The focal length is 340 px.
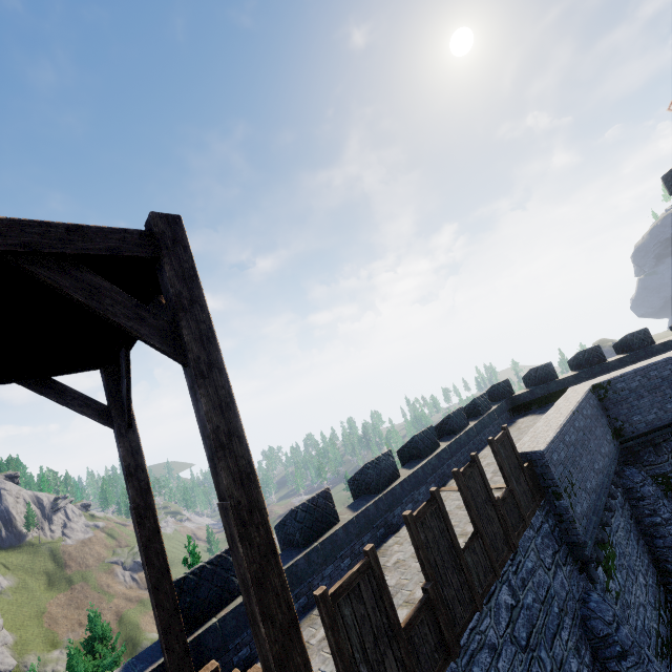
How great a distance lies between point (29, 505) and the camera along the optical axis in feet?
255

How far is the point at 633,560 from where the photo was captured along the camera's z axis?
39.8 feet

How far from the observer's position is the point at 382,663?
4625 millimetres

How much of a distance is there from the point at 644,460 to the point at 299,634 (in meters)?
18.4

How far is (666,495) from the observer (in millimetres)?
14672

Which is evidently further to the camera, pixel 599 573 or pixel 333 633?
pixel 599 573

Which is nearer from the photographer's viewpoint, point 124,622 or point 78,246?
point 78,246

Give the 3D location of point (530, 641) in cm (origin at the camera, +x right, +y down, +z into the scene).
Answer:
(399, 625, 688)

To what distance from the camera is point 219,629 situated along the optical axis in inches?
256

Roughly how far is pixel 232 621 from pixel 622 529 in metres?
14.0

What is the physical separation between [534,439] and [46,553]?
346 feet

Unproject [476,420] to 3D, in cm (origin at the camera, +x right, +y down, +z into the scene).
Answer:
(669, 403, 1603)

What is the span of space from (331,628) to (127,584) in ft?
328

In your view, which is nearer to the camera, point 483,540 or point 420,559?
point 420,559

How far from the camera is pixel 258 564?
2.96 m

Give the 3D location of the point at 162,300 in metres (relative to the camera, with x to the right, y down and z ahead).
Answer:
(-2.10, -0.43, 4.06)

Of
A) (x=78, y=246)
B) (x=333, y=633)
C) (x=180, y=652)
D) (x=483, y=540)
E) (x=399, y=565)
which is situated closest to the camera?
(x=78, y=246)

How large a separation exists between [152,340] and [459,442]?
13648 mm

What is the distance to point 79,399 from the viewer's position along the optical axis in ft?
18.9

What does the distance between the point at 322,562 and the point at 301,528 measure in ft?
2.99

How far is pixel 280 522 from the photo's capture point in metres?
9.02

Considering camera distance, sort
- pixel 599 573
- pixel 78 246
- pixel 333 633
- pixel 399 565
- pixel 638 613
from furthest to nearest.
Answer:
pixel 638 613
pixel 599 573
pixel 399 565
pixel 333 633
pixel 78 246

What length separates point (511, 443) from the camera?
30.2 feet
